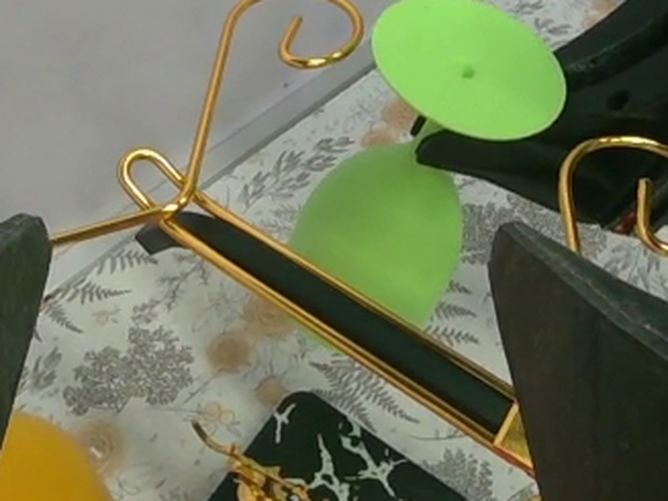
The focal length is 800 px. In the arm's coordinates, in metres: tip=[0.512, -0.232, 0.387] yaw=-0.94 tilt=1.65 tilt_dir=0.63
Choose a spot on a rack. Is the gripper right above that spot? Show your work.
Rack: at (315, 291)
Going straight down, the gripper lands: below the image
Gap right in the image ≈ 0.018 m
Gap up in the image ≈ 0.045 m
Image right, in the arm's axes = (cos(yaw), sin(yaw)) = (cos(-0.94), sin(-0.94)) = (0.590, -0.808)
Image up, in the arm's axes = (-sin(yaw), cos(yaw)) = (0.808, 0.590)
Move = gap right * image right + gap up * image up = 0.018 * (0.590, -0.808) + 0.045 * (0.808, 0.590) = (0.047, 0.012) m
New position = tip + move = (0.512, -0.232) + (0.047, 0.012) = (0.559, -0.220) m
Distance to move = sqrt(0.047^2 + 0.012^2) = 0.049 m
Lined up (within 0.02 m)? 0.049 >= 0.02, so no
